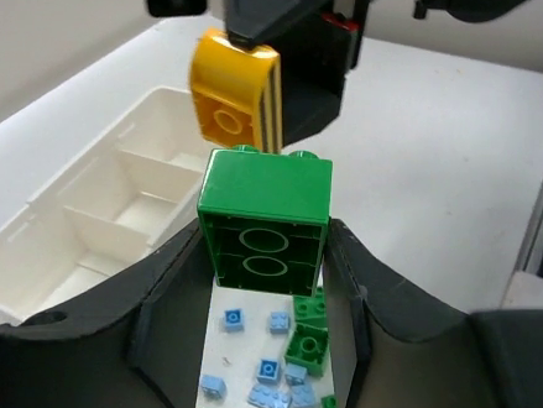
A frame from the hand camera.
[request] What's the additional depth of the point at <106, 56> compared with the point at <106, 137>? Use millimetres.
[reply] 309 mm.
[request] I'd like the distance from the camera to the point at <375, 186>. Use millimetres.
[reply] 532 mm.
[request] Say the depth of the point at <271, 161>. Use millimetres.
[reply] 129 mm.
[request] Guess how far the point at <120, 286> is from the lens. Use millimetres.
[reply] 92 mm.
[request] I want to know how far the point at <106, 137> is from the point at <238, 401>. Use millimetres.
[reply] 287 mm.
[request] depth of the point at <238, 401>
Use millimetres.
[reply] 390 mm.
